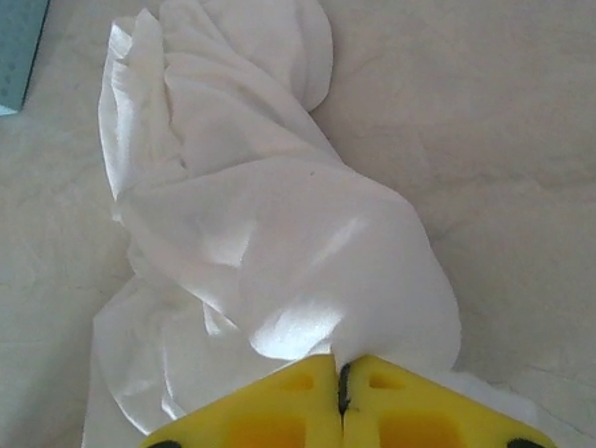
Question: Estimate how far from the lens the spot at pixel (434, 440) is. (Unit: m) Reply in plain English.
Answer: Relative to the camera, the spot at pixel (434, 440) sits at a depth of 0.073 m.

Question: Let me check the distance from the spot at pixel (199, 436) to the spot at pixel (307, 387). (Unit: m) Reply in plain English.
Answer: The 3D distance between the spot at pixel (199, 436) and the spot at pixel (307, 387) comes to 0.020 m.

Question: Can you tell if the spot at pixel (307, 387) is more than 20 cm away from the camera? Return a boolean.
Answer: False

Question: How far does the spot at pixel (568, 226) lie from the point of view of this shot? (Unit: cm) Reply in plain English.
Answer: The spot at pixel (568, 226) is at a depth of 29.0 cm.

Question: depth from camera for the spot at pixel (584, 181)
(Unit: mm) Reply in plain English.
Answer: The distance from the camera to the spot at pixel (584, 181) is 290 mm.

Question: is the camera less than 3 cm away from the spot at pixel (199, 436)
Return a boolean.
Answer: False

